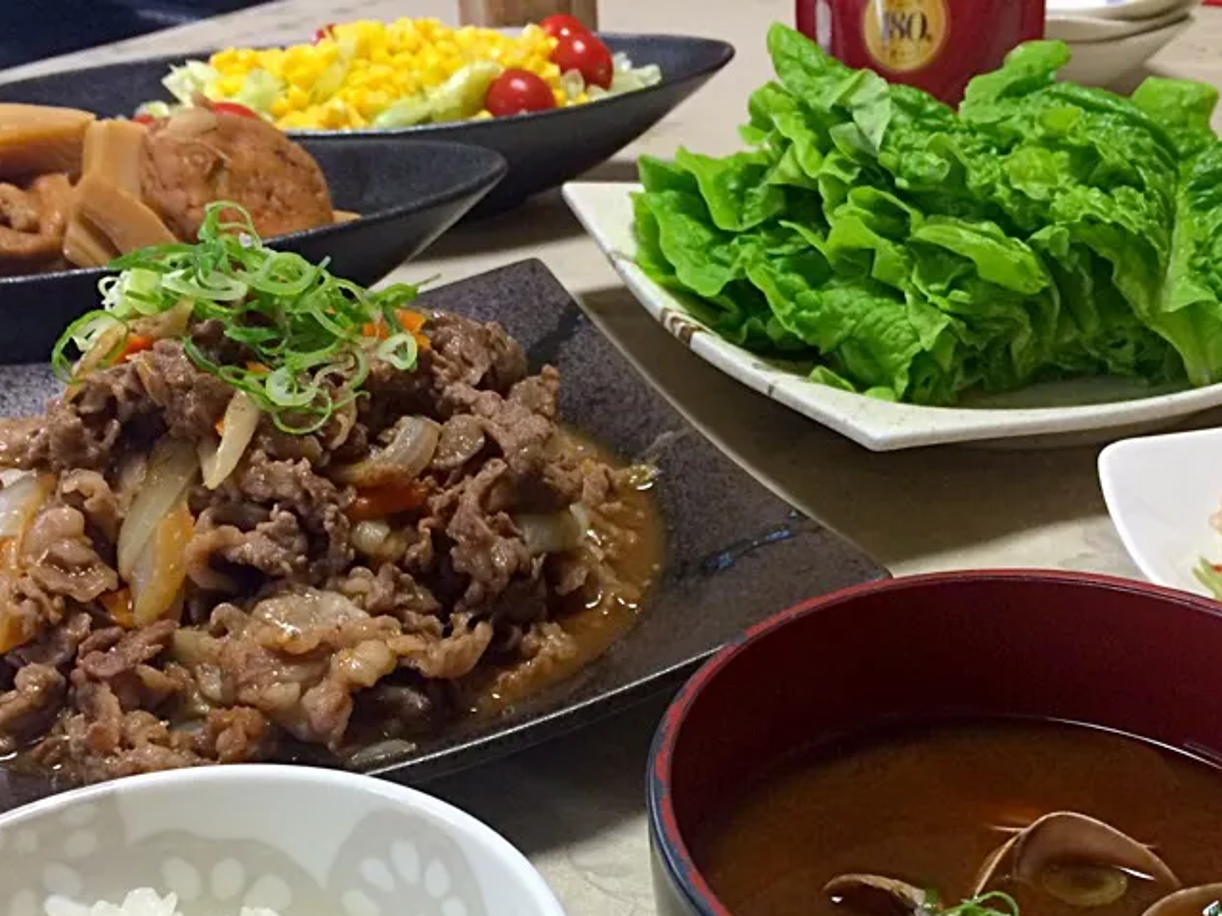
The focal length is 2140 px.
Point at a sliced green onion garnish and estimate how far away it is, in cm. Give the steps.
Position in the image: (255, 318)
Opposite edges: (102, 287), (415, 356)
Apparent size = √((415 − 102)² + (356 − 287)²) = 321 px
Real size ≈ 6.9 cm
Depth = focal length × real size / apparent size = 2140 × 6.9 / 321 = 46.0 cm
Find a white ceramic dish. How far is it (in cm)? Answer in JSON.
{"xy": [1062, 404], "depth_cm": 52.5}
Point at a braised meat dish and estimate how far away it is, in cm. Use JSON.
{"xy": [266, 526], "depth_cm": 43.5}
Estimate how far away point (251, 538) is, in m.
0.436
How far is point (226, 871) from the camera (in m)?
0.354
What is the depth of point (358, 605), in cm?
43.6
